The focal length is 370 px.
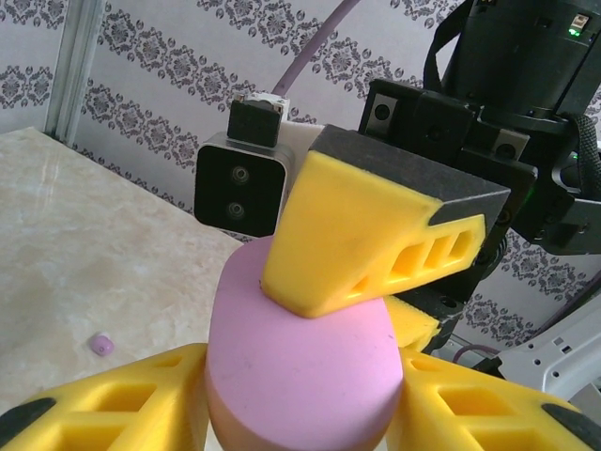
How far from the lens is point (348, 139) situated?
96 millimetres

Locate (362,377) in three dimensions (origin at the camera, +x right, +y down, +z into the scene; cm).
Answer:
(1.3, 2.9, 7.2)

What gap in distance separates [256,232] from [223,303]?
0.097 metres

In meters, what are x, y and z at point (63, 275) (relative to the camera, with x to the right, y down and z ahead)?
(-0.266, 0.054, 0.421)

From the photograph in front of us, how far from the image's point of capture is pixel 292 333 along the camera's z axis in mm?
77

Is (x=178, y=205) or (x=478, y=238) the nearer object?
(x=478, y=238)

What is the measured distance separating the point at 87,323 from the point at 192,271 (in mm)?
170

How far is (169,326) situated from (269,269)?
397 mm

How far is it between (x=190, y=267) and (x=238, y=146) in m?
0.405

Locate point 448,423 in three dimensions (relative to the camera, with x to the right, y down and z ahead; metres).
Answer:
(0.027, 0.034, 0.063)

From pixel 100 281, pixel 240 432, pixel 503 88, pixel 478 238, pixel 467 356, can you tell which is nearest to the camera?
pixel 240 432

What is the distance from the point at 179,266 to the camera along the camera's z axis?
0.531 m

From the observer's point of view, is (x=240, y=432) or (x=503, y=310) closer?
(x=240, y=432)

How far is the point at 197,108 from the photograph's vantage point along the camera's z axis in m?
0.660

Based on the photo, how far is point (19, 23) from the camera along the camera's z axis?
536 mm

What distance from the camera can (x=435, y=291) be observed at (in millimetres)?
141

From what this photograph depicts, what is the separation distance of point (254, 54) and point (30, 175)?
391mm

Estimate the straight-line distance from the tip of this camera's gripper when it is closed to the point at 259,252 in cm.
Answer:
3.0

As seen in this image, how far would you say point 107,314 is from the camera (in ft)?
1.343

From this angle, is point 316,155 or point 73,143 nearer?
point 316,155

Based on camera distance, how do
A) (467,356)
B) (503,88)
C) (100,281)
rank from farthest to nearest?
(467,356), (100,281), (503,88)

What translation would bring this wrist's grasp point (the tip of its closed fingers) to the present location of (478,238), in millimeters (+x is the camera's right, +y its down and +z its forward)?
(50, -32, 8)

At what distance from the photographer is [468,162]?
12.3cm

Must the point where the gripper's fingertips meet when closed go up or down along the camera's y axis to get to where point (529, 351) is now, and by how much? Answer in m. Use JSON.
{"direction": "down", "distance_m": 0.096}

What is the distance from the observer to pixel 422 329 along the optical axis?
0.392ft

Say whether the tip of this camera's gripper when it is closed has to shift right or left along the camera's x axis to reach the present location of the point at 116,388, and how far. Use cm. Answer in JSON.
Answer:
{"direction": "left", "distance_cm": 3.6}

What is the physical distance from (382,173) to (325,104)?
0.575m
